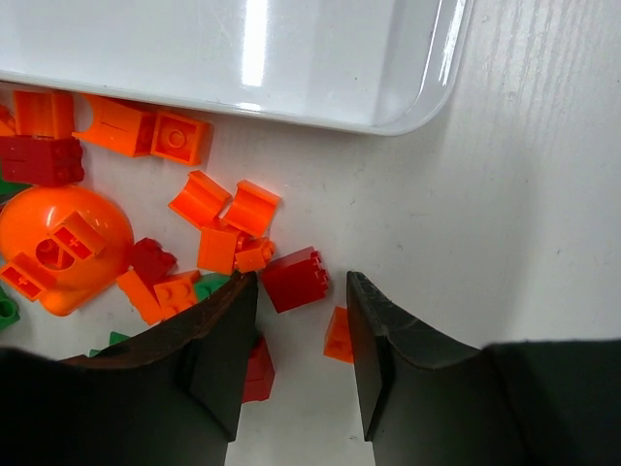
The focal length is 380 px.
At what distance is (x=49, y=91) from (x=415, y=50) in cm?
12.7

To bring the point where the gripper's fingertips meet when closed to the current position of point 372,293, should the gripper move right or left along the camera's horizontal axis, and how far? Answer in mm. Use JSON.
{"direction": "right", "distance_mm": 24}

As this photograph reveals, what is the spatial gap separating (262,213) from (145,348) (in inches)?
2.85

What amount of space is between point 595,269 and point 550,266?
1.6cm

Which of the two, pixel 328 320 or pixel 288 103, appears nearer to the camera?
pixel 288 103

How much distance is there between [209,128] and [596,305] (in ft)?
0.530

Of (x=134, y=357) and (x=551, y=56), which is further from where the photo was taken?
(x=551, y=56)

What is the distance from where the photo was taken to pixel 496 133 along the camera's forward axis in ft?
0.430

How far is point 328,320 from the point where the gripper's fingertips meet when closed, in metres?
0.022

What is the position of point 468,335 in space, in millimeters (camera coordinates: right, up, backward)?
(63, -39, -153)

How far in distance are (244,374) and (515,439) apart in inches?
4.16

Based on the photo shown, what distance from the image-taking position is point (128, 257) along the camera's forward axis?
151 millimetres

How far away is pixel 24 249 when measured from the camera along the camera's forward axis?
0.445 feet

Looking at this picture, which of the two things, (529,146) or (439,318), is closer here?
(529,146)

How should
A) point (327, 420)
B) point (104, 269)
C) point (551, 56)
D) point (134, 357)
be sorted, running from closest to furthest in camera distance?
point (134, 357)
point (551, 56)
point (104, 269)
point (327, 420)

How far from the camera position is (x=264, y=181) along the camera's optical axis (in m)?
0.142

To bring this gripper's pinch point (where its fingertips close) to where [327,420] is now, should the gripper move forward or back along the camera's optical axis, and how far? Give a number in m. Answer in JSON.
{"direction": "forward", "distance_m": 0.020}

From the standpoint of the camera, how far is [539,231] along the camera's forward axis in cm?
13.9

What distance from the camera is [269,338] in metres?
0.160

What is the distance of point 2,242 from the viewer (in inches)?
5.41

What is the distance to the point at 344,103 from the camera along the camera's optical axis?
12.9cm

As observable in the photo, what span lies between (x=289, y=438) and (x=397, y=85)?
156mm

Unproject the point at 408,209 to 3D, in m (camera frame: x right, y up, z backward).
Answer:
(0.035, 0.011, -0.141)

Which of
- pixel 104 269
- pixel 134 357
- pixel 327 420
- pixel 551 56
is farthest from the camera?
pixel 327 420

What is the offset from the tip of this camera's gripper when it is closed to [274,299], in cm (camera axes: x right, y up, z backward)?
(-0.9, -0.7, 0.7)

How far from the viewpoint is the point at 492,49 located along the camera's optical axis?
0.124m

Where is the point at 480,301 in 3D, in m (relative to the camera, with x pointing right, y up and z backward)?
(0.066, -0.025, -0.149)
